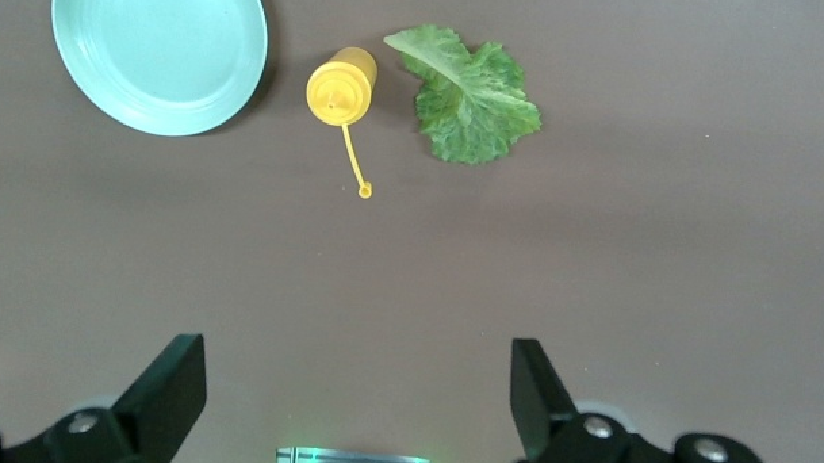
Which gripper side, left or right, should face away from the leaf for a sideways push, as the camera sees it?
left
If the leaf were pushed directly away from the yellow bottle seen at [341, 85], would it move to the left or right in the image?
right
